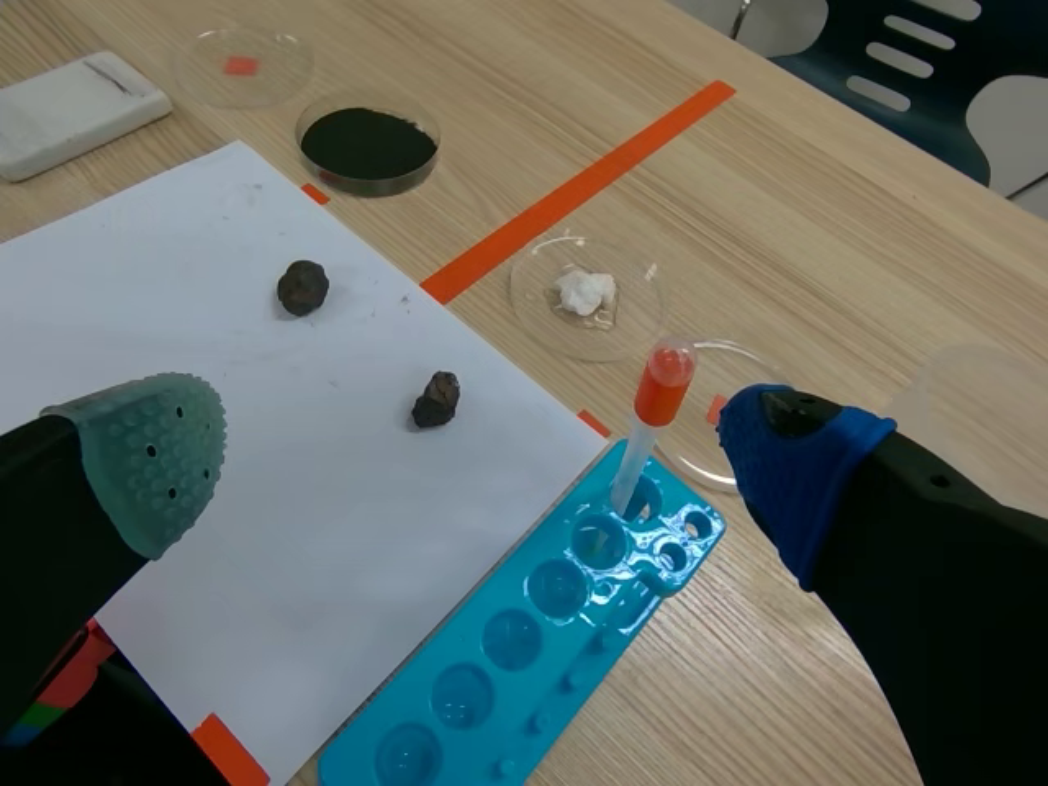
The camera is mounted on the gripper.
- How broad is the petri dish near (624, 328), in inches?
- 3.7 in
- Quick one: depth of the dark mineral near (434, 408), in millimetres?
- 306 mm
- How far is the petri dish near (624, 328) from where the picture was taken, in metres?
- 0.367 m
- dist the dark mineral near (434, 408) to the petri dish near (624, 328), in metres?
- 0.124 m
